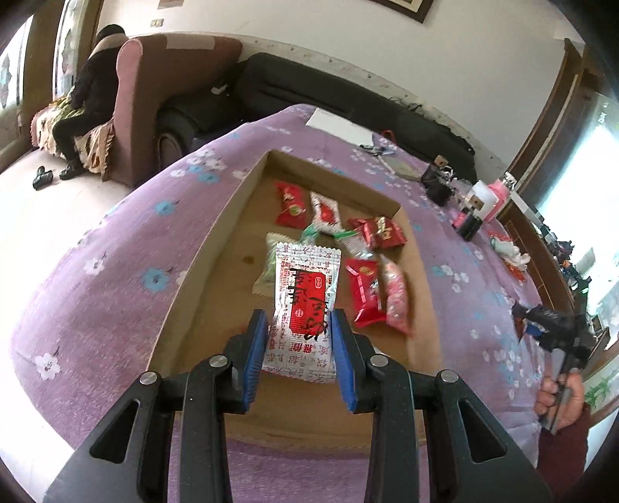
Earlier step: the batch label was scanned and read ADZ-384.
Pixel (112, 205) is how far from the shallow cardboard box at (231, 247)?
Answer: 132.3 centimetres
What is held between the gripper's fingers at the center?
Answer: It is a small white packet with a red panel and black writing.
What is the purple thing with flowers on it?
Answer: It is a flowered cloth covering the table.
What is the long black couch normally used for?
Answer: It is normally used for sitting or lounging on.
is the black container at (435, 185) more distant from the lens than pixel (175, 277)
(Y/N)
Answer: Y
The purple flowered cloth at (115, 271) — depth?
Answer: 14.8 centimetres
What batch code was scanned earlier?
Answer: ADZ-384
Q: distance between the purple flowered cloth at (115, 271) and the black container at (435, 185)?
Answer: 59.9 centimetres
